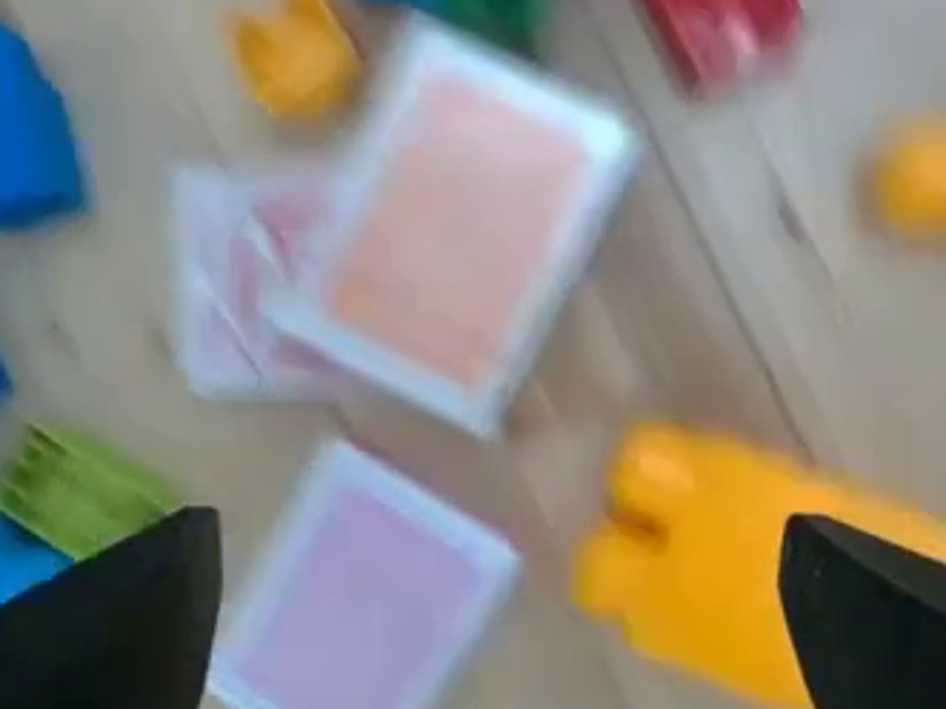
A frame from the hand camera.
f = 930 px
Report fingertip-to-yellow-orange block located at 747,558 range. Approximately 16.0 cm.
